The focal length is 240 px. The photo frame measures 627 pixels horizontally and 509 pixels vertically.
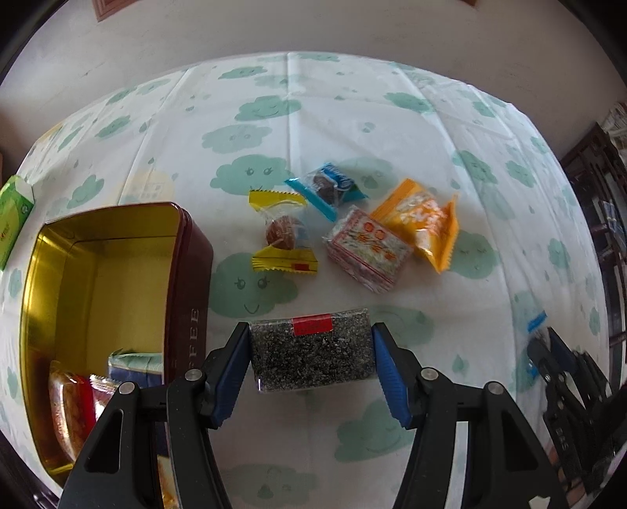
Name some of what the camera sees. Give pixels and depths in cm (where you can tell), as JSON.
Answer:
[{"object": "green box", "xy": [14, 211]}, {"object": "yellow-ended candy", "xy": [283, 234], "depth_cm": 14.0}, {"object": "blue cookie packet", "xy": [327, 188], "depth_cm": 15.5}, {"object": "orange packet", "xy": [424, 223], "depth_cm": 14.6}, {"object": "red label", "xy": [313, 325], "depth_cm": 10.7}, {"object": "open maroon tin", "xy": [183, 274], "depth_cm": 11.1}]

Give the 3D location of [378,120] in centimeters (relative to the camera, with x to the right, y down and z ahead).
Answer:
(7.0, -15.6, 21.7)

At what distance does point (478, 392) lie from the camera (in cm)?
6.2

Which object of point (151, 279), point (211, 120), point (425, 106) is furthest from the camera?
point (425, 106)

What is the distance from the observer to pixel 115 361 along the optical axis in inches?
4.37

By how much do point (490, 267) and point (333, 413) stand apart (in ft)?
0.566

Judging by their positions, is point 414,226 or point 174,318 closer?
point 174,318

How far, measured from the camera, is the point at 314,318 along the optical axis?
0.359 feet

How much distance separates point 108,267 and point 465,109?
48.4cm

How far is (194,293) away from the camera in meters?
0.124

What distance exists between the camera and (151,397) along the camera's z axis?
6.2 centimetres

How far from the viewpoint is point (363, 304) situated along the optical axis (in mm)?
153

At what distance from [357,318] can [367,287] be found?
0.052 m

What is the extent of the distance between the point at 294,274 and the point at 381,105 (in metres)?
0.224

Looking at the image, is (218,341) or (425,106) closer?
(218,341)

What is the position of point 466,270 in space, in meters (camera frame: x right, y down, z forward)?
(0.124, 0.004, 0.166)

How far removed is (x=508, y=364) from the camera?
0.141m

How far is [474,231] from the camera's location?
0.586 feet
